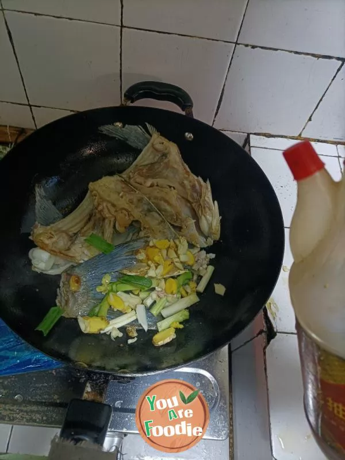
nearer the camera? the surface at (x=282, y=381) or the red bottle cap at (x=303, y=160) the red bottle cap at (x=303, y=160)
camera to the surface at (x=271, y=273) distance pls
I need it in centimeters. around 82.5cm
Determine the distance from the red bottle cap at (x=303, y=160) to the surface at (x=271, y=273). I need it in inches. around 11.2in
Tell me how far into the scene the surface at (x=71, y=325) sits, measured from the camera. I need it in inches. around 33.2in
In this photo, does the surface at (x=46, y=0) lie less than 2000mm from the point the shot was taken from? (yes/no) yes
